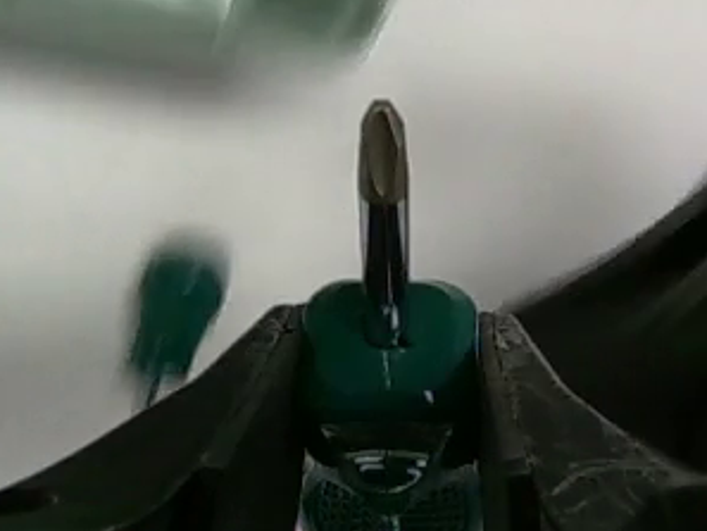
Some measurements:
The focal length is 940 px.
Operator: What's the camera depth reading for the spot at pixel (315, 227)? I need it in mm. Just the number.
Robot: 419
Operator: Say which is more distant from the camera: the spot at pixel (463, 398) or the spot at pixel (82, 296).
Robot: spot at pixel (82, 296)
Operator: Which one is closer up, the spot at pixel (410, 470) or the spot at pixel (117, 72)?
Robot: spot at pixel (410, 470)
